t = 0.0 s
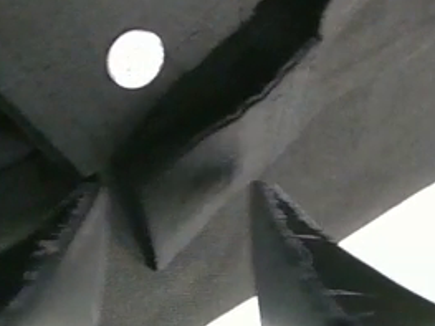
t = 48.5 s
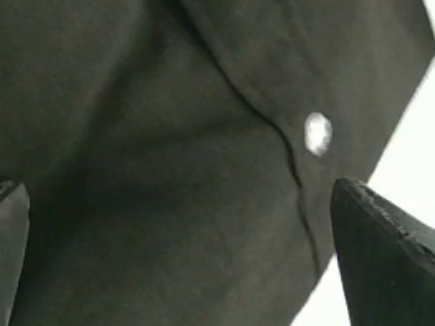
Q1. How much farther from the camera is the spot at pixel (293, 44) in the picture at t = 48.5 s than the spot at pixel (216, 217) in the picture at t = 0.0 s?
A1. 0.046 m

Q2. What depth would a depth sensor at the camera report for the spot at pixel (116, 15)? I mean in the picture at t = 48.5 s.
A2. 0.155 m

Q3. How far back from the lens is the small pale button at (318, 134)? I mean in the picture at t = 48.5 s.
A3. 0.227 m

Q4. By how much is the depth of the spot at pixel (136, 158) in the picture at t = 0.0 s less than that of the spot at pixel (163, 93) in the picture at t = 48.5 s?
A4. 0.035 m

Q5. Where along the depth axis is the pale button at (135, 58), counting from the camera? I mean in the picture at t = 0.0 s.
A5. 0.125 m

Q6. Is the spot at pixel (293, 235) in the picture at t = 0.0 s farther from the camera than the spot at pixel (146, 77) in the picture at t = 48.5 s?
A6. No

